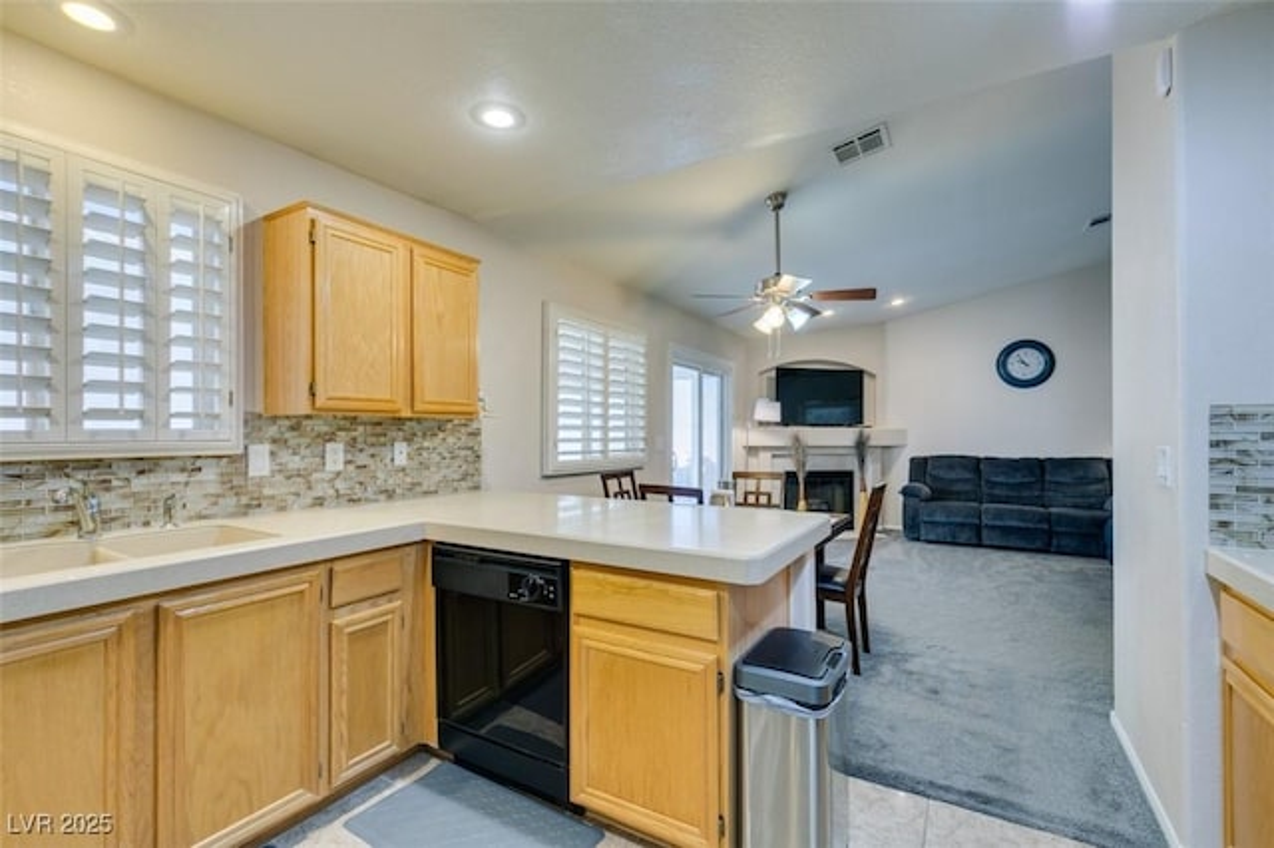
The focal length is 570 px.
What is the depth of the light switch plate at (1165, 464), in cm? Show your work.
Endpoints: (1164, 445), (1164, 487)
Real span ~ 12.8 cm
Span in the image = 487 - 445 = 42 px
Distance = focal length * real span / span in the image = 570 * 12.8 / 42 = 173.7 cm
